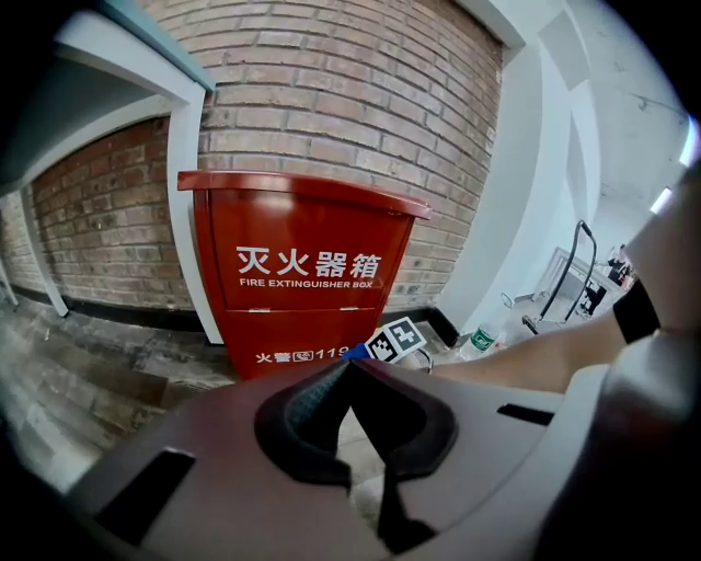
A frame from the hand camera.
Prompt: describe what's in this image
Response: A fisheye view over a gripper shows a box on the floor against a brick wall, with a person's arm reaching in from the right and a bottle nearby.

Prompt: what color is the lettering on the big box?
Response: The lettering is white.

Prompt: Which of the surface at column 260, row 207 and the red fire extinguisher box at pixel column 295, row 274 is at the greater distance from the camera?
Response: red fire extinguisher box at pixel column 295, row 274

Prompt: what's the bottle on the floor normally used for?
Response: Holding a drink.

Prompt: Let me know the depth of the surface at column 254, row 157. (Unit: meters) Leave out the unit.
Response: 0.315

Prompt: Give me the difference in range between the surface at column 414, row 256 and the surface at column 271, row 199, the first being farther. (Unit: meters) Leave out the unit.
Response: 0.427

